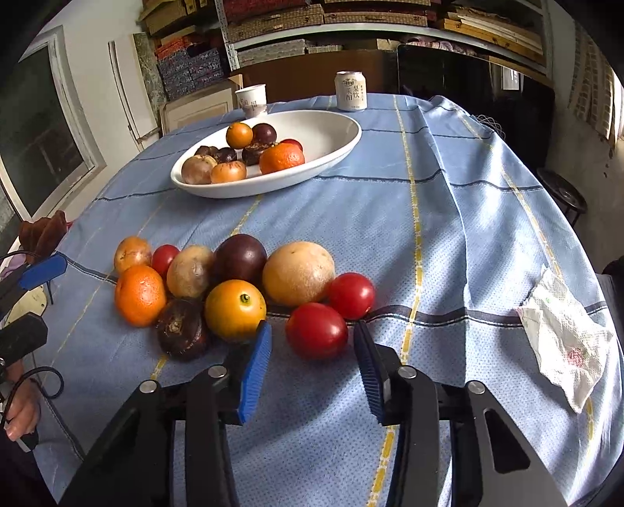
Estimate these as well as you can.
range the white bowl at column 335, row 129 to the orange mandarin at column 139, row 295 = 0.321 meters
dist point column 423, row 360 to point column 233, row 69 = 1.588 meters
the orange mandarin at column 139, row 295 depth value = 0.137 meters
estimated depth of point column 164, row 206 = 0.272 meters
the white bowl at column 335, row 129 distance to camera = 0.310 meters
depth reading for point column 233, row 69 = 1.000 meters
